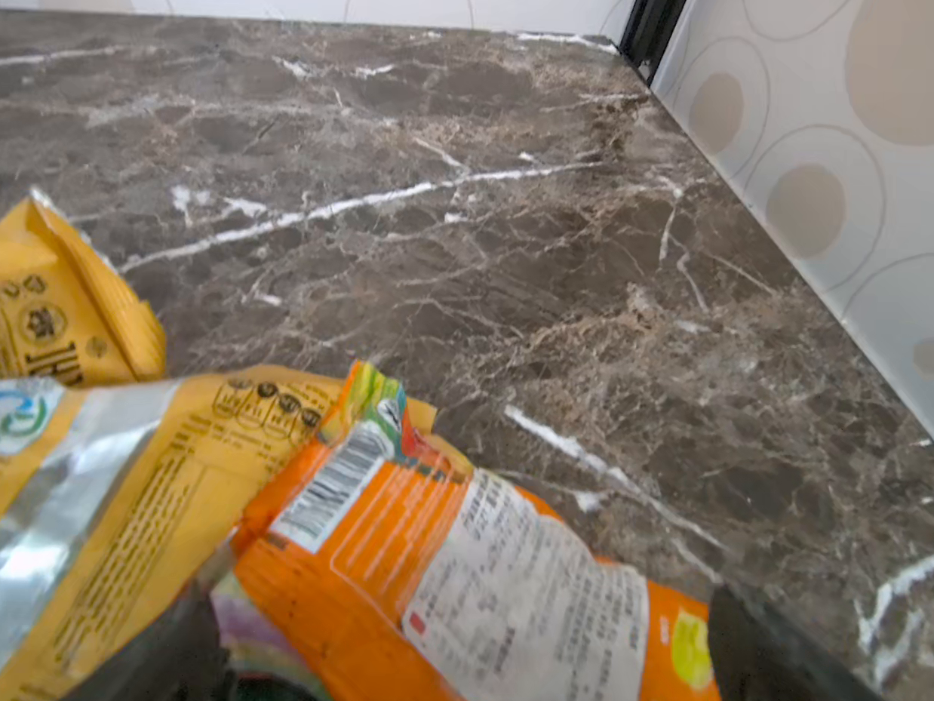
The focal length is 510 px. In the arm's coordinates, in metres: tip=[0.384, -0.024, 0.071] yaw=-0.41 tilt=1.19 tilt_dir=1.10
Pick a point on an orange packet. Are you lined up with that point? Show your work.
Orange packet: at (450, 582)
Spot straight below the gripper: (456, 636)
Offset right in the picture ≈ -0.001 m
Offset up in the picture ≈ 0.010 m
Picture right, in the arm's axes = (cos(yaw), sin(yaw)) = (cos(-0.41), sin(-0.41)) = (0.917, -0.399)
Picture up, in the arm's axes = (-sin(yaw), cos(yaw)) = (0.399, 0.917)
Move = offset right × picture right + offset up × picture up = -0.001 × (0.917, -0.399) + 0.010 × (0.399, 0.917) = (0.003, 0.010) m
Target = tip + move = (0.384, -0.024) + (0.003, 0.010) = (0.387, -0.014) m
Length of the move = √(0.003² + 0.010²) = 0.010 m
Lined up (within 0.02 m)? 0.010 < 0.02, so yes
